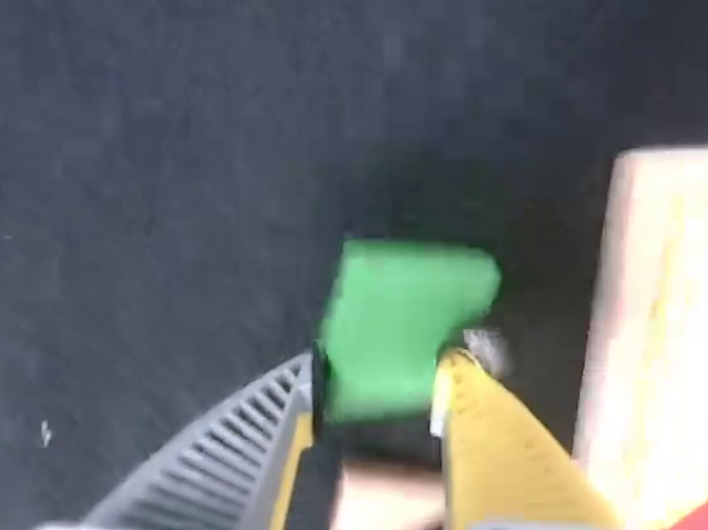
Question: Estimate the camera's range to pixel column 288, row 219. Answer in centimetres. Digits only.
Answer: 12.2

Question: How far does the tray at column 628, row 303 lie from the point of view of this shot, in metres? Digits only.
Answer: 0.127

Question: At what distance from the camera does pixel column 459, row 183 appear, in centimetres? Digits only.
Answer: 11.9

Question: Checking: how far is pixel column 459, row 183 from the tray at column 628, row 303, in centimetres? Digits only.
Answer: 4.7

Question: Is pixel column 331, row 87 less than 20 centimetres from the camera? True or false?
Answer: True

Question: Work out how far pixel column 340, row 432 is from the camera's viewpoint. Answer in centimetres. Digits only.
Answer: 14.6

